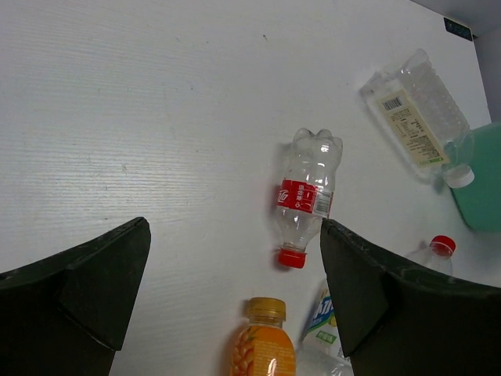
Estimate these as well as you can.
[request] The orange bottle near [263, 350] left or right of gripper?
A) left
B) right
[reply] B
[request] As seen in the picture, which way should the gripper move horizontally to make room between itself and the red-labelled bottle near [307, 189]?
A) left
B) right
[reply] A
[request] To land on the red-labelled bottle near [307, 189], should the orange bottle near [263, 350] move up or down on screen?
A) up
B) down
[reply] A
